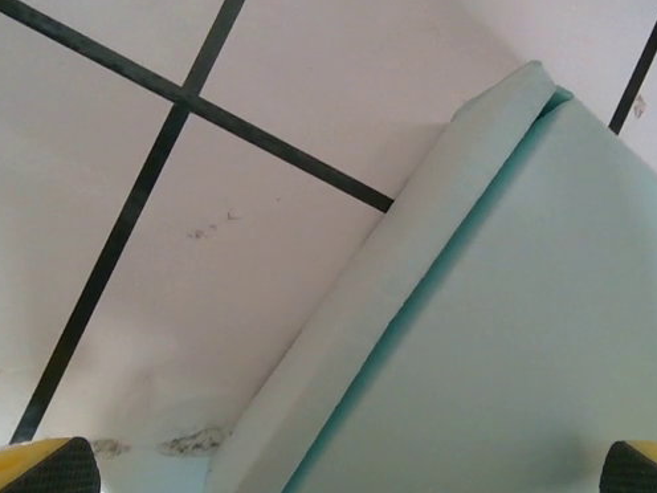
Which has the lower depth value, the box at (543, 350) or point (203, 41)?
the box at (543, 350)

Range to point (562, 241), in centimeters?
9.0 cm

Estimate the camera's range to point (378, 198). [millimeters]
127 mm

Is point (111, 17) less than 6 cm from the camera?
no

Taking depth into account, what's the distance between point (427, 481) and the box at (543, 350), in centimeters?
3.2 cm

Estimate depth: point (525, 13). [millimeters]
133 mm

